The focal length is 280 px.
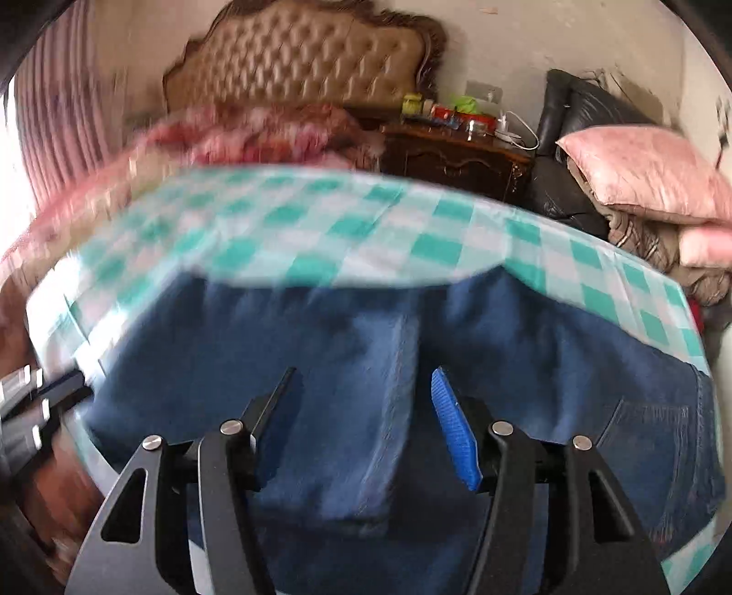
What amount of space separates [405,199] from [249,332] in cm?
32.1

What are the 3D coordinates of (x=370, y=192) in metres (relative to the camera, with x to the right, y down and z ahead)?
(0.003, -0.188, 0.449)

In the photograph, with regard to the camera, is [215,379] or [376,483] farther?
[215,379]

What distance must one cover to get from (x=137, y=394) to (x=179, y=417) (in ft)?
0.200

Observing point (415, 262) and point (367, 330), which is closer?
point (367, 330)

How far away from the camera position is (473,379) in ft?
0.625

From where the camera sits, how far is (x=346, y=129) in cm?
100.8

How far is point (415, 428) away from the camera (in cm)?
17.2

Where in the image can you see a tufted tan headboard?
(306, 60)

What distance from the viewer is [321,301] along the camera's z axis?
0.251 metres

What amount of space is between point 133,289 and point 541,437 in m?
0.473

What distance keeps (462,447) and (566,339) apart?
0.192 meters

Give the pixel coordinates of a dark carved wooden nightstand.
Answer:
(457, 155)

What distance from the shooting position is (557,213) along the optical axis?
0.528 meters

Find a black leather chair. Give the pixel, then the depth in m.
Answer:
(552, 114), 0.762 m

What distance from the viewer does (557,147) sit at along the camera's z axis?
801 millimetres

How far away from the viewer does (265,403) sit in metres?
0.085

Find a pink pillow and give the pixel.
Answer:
(641,169)

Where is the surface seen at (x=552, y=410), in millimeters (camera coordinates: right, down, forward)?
(133, 77, 163)

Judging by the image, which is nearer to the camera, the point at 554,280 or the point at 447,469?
the point at 447,469

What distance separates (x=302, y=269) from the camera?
12.14 inches
